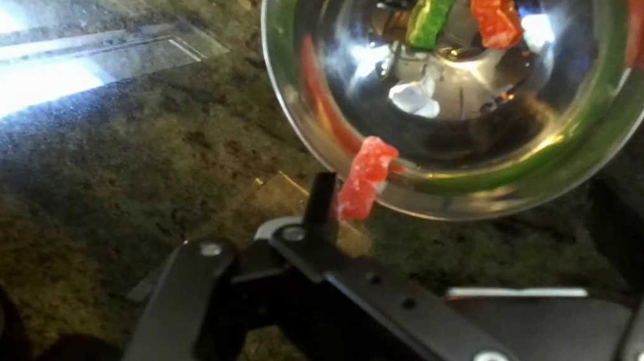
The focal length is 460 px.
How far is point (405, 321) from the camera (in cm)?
7.9
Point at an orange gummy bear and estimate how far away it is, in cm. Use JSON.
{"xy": [496, 11], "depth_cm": 17.9}
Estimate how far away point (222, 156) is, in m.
0.247
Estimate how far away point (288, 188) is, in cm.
24.3
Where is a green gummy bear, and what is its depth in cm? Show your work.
Pixel: (433, 8)
Edge pixels: (416, 5), (447, 17)
Span in pixels = √((447 - 416)² + (17 - 5)²) = 33 px
True span ≈ 1.3 cm
Distance from the camera = focal length · true span / span in pixels = 460 · 1.3 / 33 = 18.1 cm
